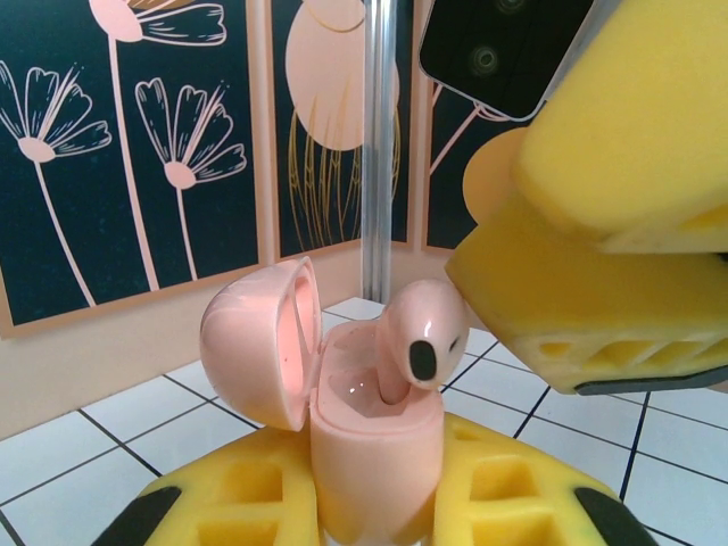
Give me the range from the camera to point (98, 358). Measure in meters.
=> It's roughly 0.502 m from the lens.
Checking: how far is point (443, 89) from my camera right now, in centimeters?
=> 74.9 cm or so.
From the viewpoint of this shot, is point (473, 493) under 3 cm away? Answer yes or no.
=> no
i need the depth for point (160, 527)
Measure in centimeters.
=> It's about 6.1 cm away.
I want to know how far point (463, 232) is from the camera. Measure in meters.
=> Somewhere near 0.780 m.
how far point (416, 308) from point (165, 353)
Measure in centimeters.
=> 56.9 cm or so.
